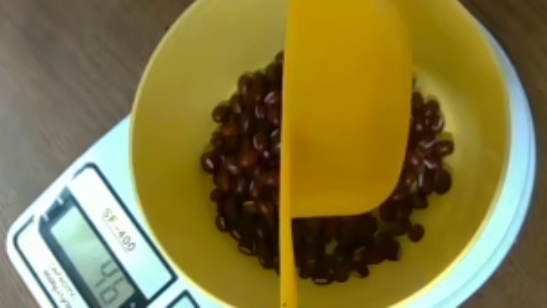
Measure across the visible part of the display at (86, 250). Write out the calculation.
True size ≈ 4.9 cm
Opposite edges: (64, 213), (120, 304)
Size in the image = √((120 - 64)² + (304 - 213)²) = 107 px
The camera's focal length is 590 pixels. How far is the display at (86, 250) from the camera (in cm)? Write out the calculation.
Depth = focal length · true size / size in the image = 590 · 4.9 / 107 = 27.0 cm
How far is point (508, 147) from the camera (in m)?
0.17
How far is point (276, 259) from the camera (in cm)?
21.7
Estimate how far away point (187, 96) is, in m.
0.21
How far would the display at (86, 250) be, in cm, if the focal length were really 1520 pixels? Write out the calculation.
Depth = focal length · true size / size in the image = 1520 · 4.9 / 107 = 69.6 cm
